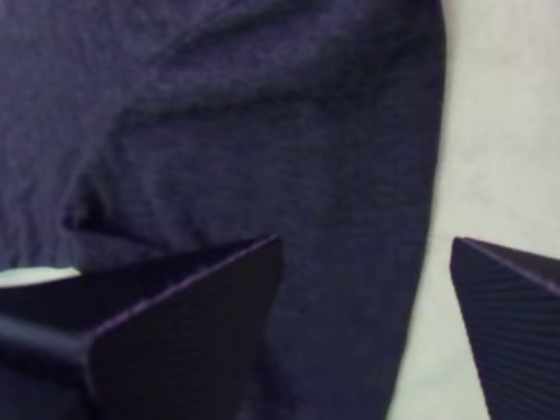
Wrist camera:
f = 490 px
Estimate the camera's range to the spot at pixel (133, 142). roughly 215 millimetres
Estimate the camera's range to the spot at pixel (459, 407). roughly 197 millimetres
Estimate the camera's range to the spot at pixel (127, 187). roughly 229 millimetres
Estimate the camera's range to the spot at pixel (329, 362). roughly 212 millimetres
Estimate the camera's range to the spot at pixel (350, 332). roughly 200 millimetres
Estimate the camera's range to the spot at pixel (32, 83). roughly 242 millimetres
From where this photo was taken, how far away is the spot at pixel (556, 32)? roughly 122 millimetres
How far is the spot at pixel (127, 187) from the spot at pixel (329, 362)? roughly 122 millimetres
